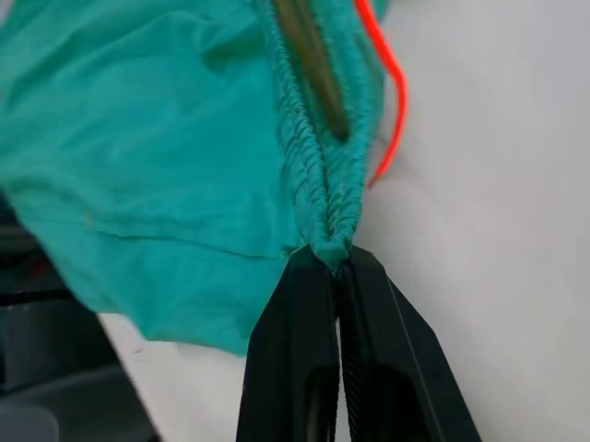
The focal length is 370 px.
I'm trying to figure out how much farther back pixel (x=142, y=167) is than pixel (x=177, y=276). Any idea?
Pixel (x=142, y=167) sits deeper in the scene than pixel (x=177, y=276), by 2.6 centimetres.
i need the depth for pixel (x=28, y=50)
From the viewpoint of this photo, pixel (x=28, y=50) is 22.8 centimetres away.
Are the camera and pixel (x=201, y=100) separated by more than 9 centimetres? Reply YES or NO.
YES
